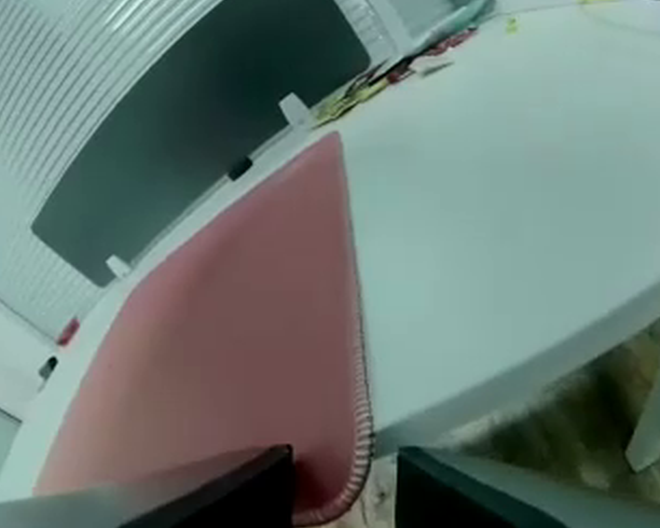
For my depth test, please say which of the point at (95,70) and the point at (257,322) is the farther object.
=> point at (95,70)
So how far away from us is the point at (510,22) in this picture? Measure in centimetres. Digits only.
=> 33.5
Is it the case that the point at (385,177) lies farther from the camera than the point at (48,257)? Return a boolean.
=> False
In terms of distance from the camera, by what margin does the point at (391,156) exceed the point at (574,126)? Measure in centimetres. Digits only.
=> 10.7
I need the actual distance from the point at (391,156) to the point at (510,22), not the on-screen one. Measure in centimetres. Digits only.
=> 30.3
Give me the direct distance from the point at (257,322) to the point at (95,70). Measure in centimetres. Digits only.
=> 68.4
